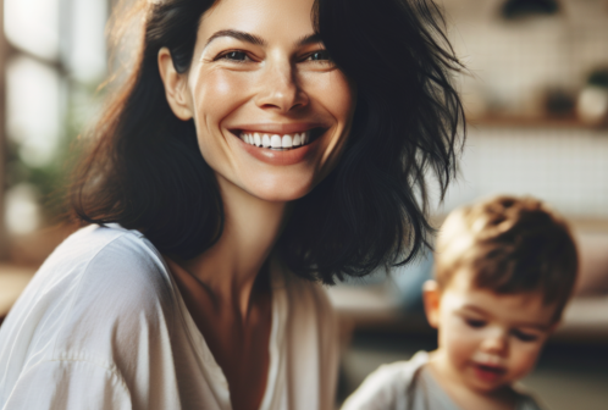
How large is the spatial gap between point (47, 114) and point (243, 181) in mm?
4352

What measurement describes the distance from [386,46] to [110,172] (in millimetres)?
403

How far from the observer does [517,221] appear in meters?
1.04

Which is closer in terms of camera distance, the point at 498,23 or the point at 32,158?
the point at 32,158

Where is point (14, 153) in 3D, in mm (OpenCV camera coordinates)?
(-1746, -313, 3676)

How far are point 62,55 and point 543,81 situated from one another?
4.27 m

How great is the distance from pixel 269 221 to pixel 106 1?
589 cm

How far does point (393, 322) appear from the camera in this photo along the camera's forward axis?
465 centimetres

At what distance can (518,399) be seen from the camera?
1053mm

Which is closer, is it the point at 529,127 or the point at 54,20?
the point at 54,20

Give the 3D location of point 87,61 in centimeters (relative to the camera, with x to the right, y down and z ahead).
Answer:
(-190, -126, 542)

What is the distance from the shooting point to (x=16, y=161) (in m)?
3.69

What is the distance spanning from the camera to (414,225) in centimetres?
91

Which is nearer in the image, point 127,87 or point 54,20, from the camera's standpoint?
point 127,87

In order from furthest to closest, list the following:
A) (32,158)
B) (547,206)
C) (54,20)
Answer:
(54,20)
(32,158)
(547,206)

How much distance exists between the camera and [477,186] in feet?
19.5

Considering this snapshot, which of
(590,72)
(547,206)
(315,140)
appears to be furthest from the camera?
(590,72)

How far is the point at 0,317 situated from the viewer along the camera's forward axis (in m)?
1.65

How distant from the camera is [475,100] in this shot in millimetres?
5746

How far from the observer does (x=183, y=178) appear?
825 millimetres

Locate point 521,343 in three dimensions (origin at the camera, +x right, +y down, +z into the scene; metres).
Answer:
(0.34, 0.21, 0.97)

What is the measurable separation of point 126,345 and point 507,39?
599 cm

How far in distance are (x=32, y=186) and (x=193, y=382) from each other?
338 centimetres
